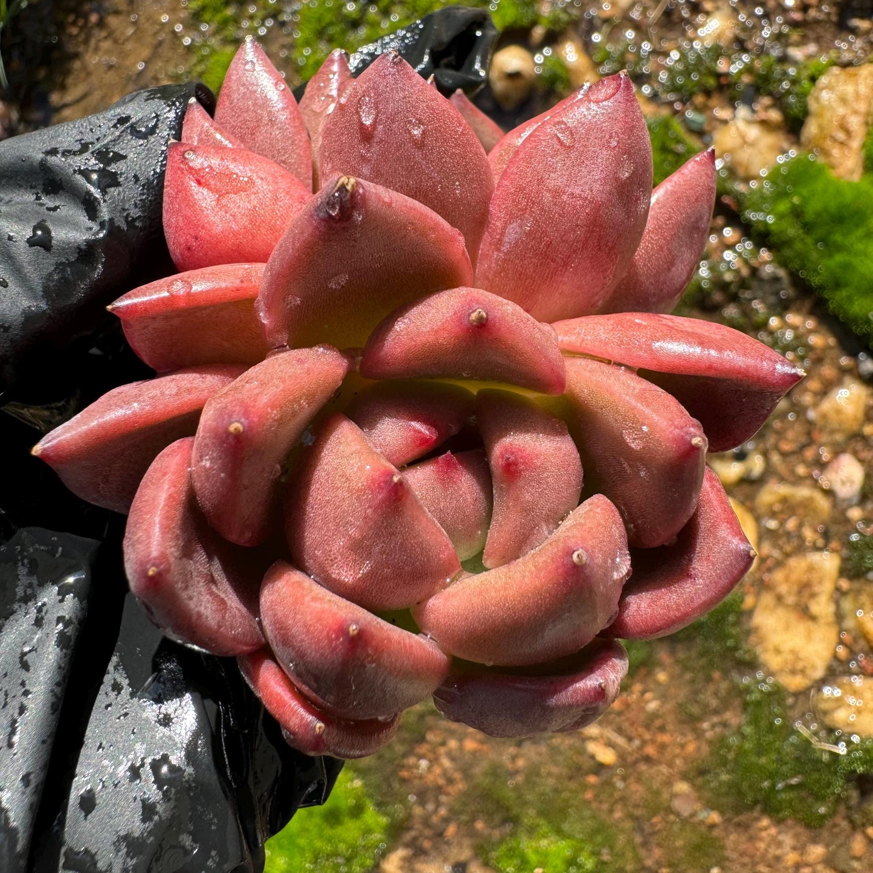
<question>Please compute the straight-line distance between the plant center rosette located at (422, 406) and the pale yellow rock located at (798, 620). In cm, please. Roughly is fine.</question>
<answer>roughly 18 cm</answer>
<question>Please compute the straight-line distance between the thick fleshy leaf located at (570, 206) and the pointed leaf tip located at (264, 113). In cm, please. Roughly is fine.</question>
<answer>roughly 4 cm</answer>
<question>Please compute the straight-line distance between the spot at pixel (611, 493) and the spot at pixel (852, 489). In cm, please. Roughly is fine.</question>
<answer>roughly 16 cm</answer>
